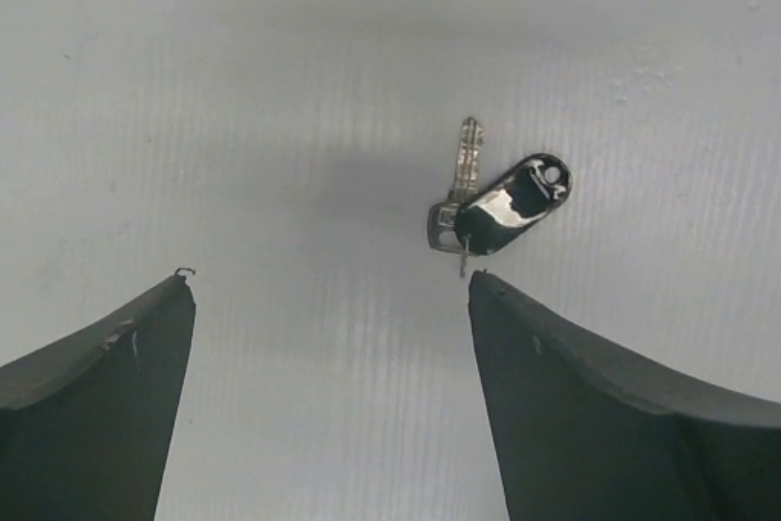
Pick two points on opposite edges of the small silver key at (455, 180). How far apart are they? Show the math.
Physical span ≈ 5.1 cm
Endpoints: (445, 252), (464, 120)
Span in the image = sqrt((464 - 445)^2 + (252 - 120)^2) = 133 px
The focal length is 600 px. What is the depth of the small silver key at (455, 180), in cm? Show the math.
Depth = focal length * physical span / span in the image = 600 * 5.1 / 133 = 23.0 cm
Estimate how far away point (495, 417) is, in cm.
12.9
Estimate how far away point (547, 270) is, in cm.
22.8
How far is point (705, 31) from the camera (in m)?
0.21
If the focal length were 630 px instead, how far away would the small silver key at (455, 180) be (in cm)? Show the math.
Depth = focal length * physical span / span in the image = 630 * 5.1 / 133 = 24.2 cm
